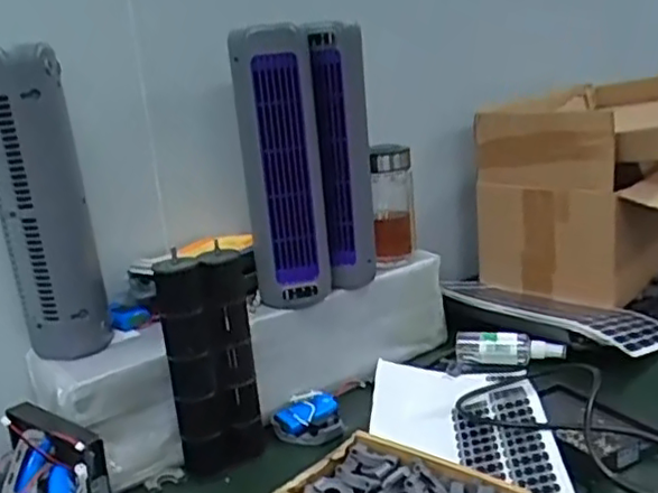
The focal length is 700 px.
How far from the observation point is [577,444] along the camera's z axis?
0.671 metres

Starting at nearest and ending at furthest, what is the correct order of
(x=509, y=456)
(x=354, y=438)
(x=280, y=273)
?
(x=354, y=438)
(x=509, y=456)
(x=280, y=273)

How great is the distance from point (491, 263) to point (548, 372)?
13.80 inches

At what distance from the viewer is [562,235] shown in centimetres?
106.5

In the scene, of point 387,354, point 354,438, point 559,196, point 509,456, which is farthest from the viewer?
point 559,196

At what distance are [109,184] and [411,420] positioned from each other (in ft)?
1.500

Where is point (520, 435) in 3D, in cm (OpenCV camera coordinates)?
(18.7, 18.4, 68.3)

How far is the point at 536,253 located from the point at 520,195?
93 mm

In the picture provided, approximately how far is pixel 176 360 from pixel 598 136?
0.720 metres

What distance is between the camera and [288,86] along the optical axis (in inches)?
29.07

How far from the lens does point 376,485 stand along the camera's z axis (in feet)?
1.812

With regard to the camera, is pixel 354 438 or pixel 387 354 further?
pixel 387 354

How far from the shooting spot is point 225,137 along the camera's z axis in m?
0.771

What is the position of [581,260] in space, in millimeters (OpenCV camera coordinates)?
(397, 22, 1110)

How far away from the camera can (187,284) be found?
25.26 inches

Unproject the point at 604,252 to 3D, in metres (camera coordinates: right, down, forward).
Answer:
(0.427, 0.010, 1.094)

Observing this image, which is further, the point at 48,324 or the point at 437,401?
the point at 437,401

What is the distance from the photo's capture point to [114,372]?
66.7 cm

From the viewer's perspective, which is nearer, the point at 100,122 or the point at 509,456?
the point at 509,456

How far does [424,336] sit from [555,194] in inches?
11.97

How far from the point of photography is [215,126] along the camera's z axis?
2.534 feet

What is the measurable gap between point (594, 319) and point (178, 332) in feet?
1.868

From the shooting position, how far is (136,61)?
793 mm
